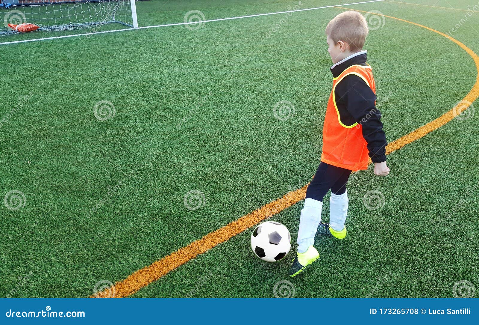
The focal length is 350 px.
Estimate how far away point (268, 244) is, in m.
2.348
